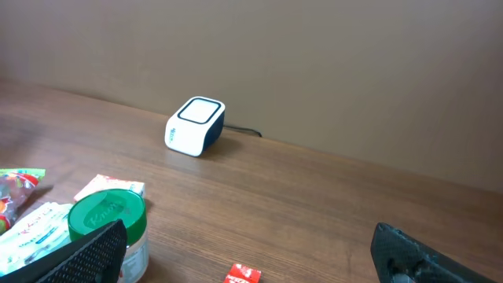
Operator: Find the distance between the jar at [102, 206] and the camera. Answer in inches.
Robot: It's 9.6 in away.
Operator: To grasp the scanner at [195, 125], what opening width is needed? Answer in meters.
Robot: Somewhere near 0.102 m.
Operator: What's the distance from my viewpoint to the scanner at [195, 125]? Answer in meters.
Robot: Approximately 0.512 m.
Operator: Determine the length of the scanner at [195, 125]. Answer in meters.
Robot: Around 0.146 m, longest side.
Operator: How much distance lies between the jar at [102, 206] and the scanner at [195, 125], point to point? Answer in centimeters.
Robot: Best guess: 28.6 cm.
